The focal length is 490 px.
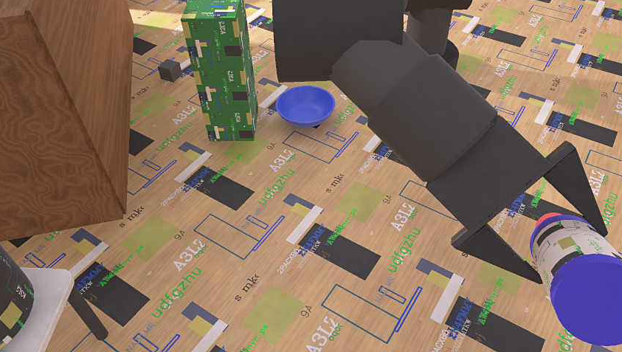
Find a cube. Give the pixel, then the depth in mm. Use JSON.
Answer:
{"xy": [170, 70], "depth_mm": 767}

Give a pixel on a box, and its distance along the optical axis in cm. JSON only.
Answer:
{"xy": [222, 66], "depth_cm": 59.5}

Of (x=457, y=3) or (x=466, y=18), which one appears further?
(x=466, y=18)

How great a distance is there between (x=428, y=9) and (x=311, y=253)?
0.390m

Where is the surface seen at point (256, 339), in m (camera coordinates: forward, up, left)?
(0.485, -0.162, 0.054)

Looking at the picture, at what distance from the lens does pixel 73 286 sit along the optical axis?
1.391ft

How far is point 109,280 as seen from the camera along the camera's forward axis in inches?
21.07

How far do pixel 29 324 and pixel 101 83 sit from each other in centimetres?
31.4

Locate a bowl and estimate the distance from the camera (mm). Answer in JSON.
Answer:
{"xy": [305, 105], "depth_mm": 730}

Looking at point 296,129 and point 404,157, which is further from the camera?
point 296,129

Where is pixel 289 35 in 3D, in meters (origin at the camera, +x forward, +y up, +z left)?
(0.338, 0.097, 0.015)

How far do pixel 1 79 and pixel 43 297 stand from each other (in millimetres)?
197

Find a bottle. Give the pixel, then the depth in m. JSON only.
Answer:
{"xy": [581, 277], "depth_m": 0.277}

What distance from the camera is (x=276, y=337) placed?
0.485 m

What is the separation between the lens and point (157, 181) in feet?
2.087

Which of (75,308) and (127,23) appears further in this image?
(127,23)

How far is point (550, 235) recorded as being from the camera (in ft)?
1.133

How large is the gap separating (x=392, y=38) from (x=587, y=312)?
0.211 meters

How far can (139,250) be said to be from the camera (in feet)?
1.842

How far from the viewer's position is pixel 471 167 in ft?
1.125

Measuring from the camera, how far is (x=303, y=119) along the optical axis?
70.9 cm
